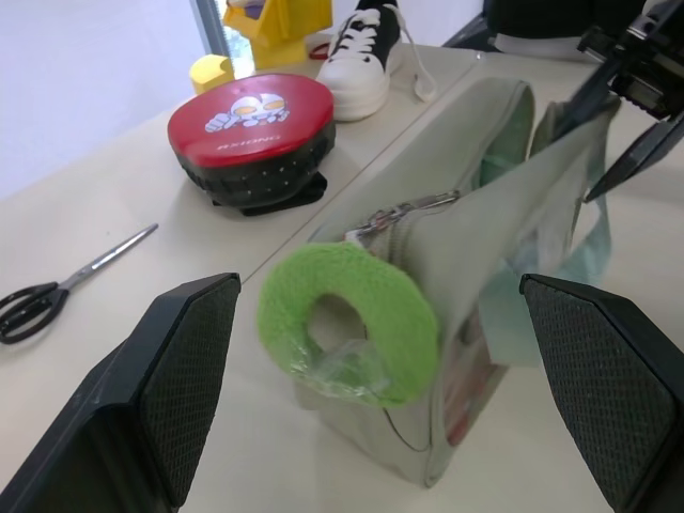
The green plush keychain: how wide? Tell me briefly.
About 71 mm, judging by the image.

